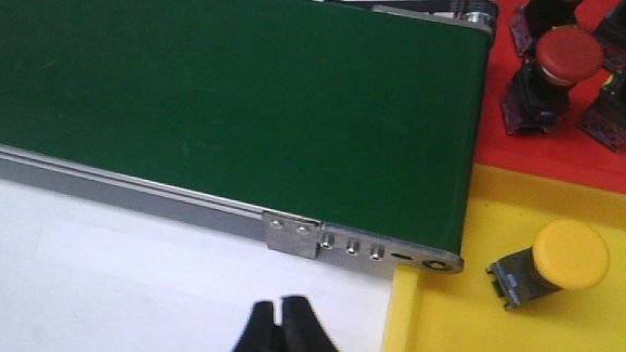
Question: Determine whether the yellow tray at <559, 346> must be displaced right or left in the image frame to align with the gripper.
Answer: left

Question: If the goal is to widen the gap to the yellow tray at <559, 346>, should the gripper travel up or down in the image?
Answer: up

